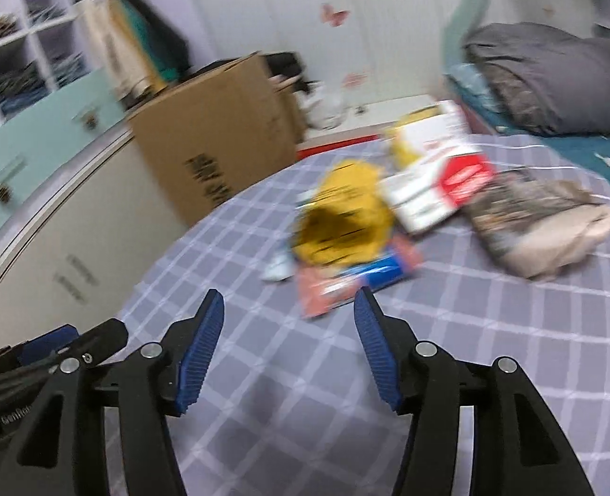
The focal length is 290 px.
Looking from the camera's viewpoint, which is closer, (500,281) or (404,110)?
(500,281)

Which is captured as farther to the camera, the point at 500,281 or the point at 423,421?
the point at 500,281

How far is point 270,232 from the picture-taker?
285 mm

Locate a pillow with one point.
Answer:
[571,80]

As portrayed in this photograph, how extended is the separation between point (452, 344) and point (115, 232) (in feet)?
3.070

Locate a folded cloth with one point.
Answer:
[542, 227]

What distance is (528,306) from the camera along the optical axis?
148 millimetres

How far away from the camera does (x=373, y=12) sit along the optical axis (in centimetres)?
98.2

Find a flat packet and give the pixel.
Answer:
(354, 283)

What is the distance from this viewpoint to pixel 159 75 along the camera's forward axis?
0.889 m

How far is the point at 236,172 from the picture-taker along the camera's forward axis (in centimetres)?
90.1

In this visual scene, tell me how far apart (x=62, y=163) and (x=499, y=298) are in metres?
1.059

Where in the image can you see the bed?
(531, 315)

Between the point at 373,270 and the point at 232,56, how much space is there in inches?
57.60

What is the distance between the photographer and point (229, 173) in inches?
35.66

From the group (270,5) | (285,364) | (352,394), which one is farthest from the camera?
(270,5)

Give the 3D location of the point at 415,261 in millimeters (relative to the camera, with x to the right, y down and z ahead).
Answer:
(77, 10, 193)

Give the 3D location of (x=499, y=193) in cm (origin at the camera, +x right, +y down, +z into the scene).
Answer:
(16.4, -4.1, 20.1)

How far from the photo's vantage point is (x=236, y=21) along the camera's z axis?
106.7 cm

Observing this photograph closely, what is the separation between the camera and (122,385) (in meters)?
0.059

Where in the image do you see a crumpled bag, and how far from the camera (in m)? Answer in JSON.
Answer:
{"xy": [344, 222], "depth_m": 0.195}

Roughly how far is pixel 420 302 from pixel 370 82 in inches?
54.44

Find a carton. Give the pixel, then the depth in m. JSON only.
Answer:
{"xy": [438, 184], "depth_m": 0.217}
